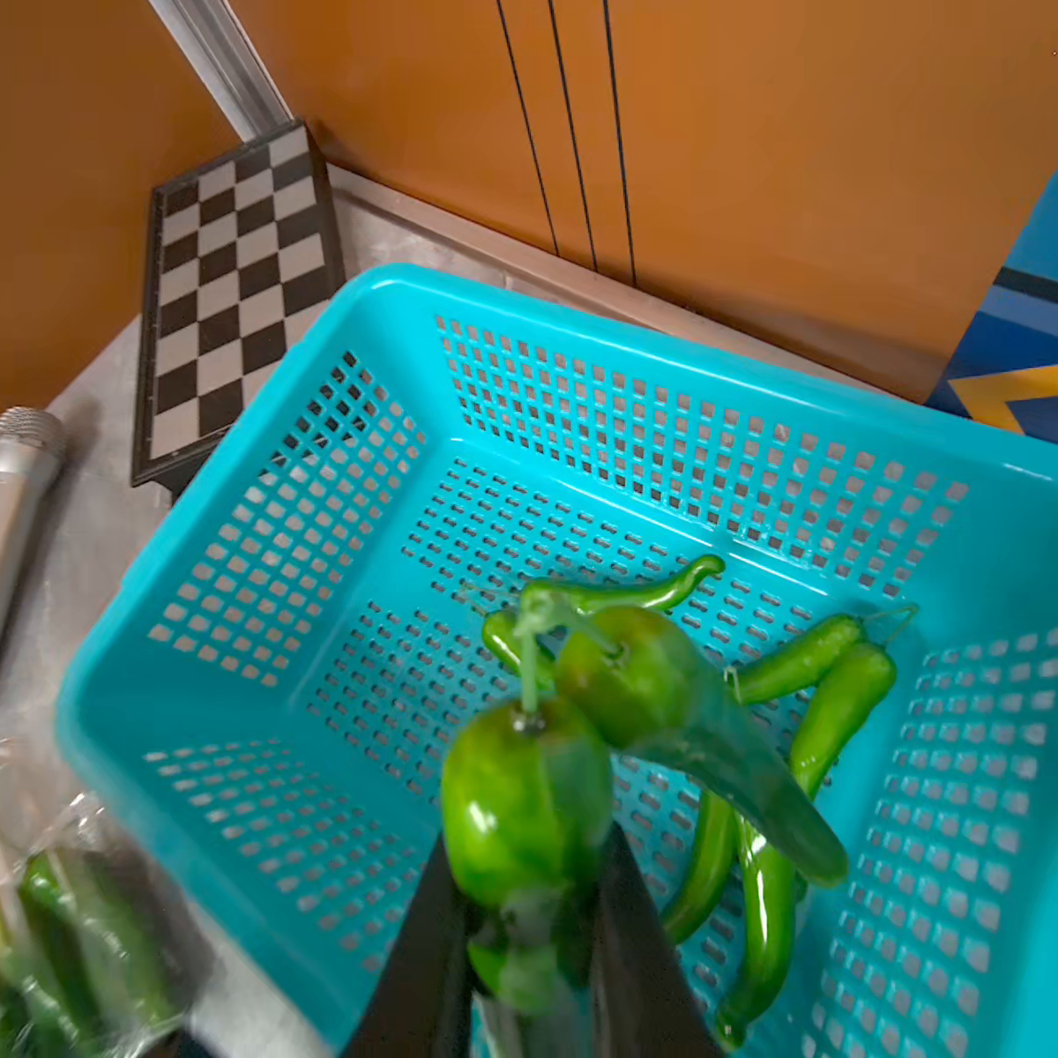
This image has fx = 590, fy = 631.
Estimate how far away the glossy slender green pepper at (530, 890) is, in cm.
7.2
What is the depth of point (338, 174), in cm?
56.3
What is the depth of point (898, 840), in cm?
22.5
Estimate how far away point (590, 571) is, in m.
0.334
